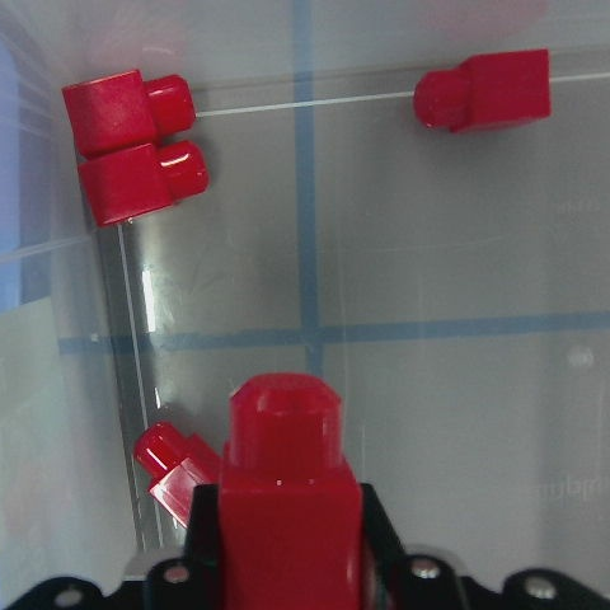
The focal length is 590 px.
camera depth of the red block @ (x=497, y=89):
27.4 cm
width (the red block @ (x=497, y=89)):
3.3 cm
